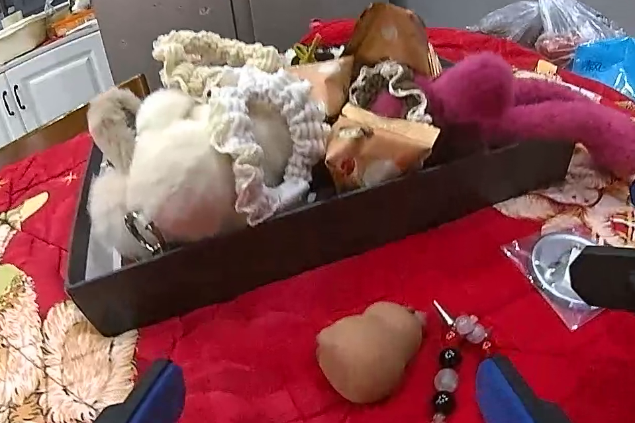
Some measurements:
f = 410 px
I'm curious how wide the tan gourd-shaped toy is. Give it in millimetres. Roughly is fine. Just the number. 42
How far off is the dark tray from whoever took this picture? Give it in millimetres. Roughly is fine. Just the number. 177
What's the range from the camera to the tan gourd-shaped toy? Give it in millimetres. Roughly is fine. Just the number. 141
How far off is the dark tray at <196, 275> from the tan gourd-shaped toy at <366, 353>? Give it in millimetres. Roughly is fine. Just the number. 86
